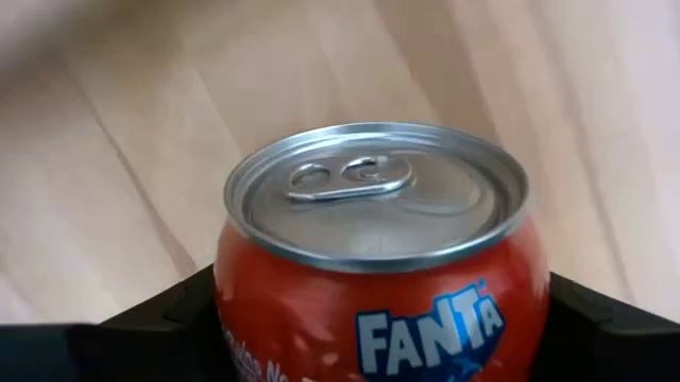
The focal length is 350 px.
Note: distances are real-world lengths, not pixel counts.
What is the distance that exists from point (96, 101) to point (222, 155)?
0.055m

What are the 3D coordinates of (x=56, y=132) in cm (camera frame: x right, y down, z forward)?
(-11.6, -2.5, 14.2)

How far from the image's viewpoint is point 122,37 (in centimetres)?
12.9

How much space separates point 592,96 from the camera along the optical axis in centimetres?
12.0

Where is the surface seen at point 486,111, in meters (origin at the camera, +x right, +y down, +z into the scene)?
(0.054, -0.030, 0.125)

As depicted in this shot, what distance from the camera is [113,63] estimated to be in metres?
0.132

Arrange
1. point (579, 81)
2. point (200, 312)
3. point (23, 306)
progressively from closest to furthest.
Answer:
1. point (200, 312)
2. point (579, 81)
3. point (23, 306)

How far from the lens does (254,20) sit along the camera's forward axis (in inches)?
4.86

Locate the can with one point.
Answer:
[377,276]

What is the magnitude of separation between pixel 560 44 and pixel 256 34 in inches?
4.17

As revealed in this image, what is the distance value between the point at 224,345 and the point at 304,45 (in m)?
0.101

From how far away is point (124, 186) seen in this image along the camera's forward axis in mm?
145

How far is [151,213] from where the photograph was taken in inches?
5.81

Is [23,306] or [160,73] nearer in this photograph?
[160,73]

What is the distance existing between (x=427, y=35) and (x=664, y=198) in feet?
0.350

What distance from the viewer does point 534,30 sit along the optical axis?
4.57 inches

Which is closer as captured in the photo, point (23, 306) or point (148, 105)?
point (148, 105)

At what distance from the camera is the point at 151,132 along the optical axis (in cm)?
13.8
